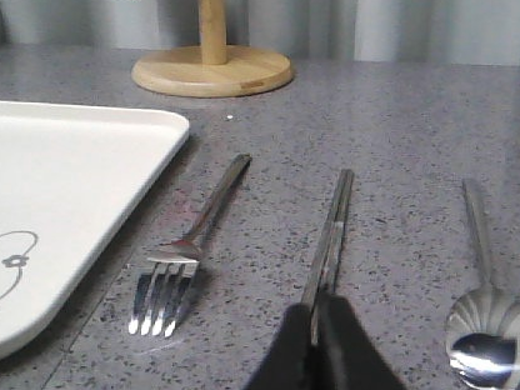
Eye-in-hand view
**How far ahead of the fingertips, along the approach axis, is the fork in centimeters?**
About 13.1 cm, forward only.

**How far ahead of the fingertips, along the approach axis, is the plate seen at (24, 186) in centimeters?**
About 23.7 cm, forward only.

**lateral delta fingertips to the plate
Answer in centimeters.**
17.0 cm left, approximately.

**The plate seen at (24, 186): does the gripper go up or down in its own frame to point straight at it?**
The gripper should go down.

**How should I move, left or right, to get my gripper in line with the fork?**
From what I can see, left.

